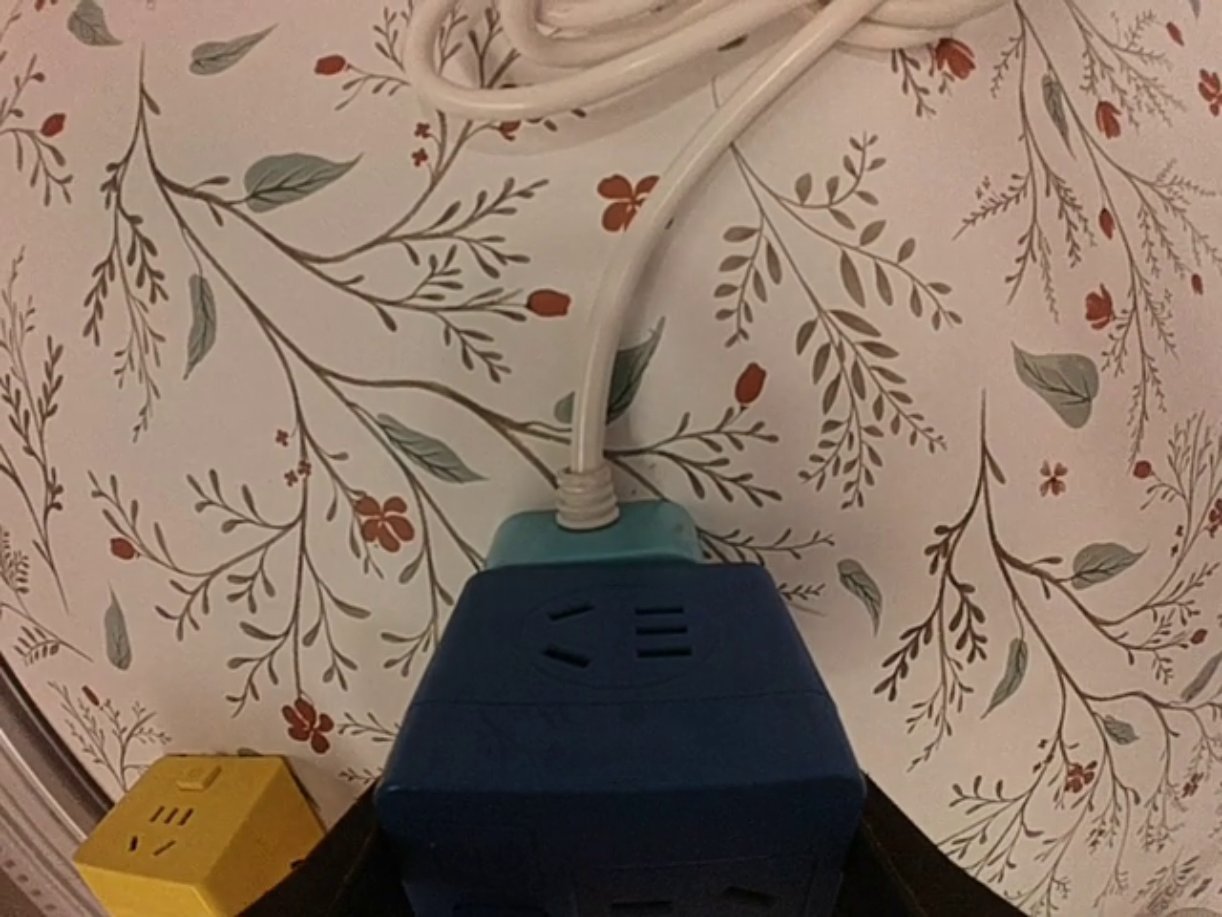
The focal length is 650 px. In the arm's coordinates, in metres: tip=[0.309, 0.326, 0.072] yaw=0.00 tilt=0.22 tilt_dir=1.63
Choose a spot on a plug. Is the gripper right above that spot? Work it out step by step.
Plug: at (621, 746)
Going straight down, the gripper lands at: (621, 790)
Error right in the picture ~ 0.001 m
Error up in the picture ~ 0.022 m
Picture right, in the arm's axes = (cos(yaw), sin(yaw)) = (cos(0.00), sin(0.00)) = (1.000, 0.000)
Picture up, in the arm's axes = (-sin(yaw), cos(yaw)) = (0.000, 1.000)
Move = error right * picture right + error up * picture up = 0.001 * (1.000, 0.000) + 0.022 * (0.000, 1.000) = (0.001, 0.022) m
Target = tip + move = (0.309, 0.326) + (0.001, 0.022) = (0.310, 0.348) m
Length of the move = sqrt(0.001**2 + 0.022**2) = 0.022 m
Lined up (within 0.02 m)? 0.022 >= 0.02, so no
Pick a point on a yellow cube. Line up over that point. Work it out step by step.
Yellow cube: at (205, 835)
Going straight down, the gripper lands at: (621, 790)
Error right in the picture ~ -0.114 m
Error up in the picture ~ -0.056 m
Picture right, in the arm's axes = (cos(yaw), sin(yaw)) = (cos(0.00), sin(0.00)) = (1.000, 0.000)
Picture up, in the arm's axes = (-sin(yaw), cos(yaw)) = (0.000, 1.000)
Move = error right * picture right + error up * picture up = -0.114 * (1.000, 0.000) + (-0.056) * (0.000, 1.000) = (-0.114, -0.056) m
Target = tip + move = (0.309, 0.326) + (-0.114, -0.056) = (0.195, 0.270) m
Length of the move = sqrt((-0.114)**2 + (-0.056)**2) = 0.127 m
Lined up to begin with (within 0.02 m)? 0.127 >= 0.02, so no
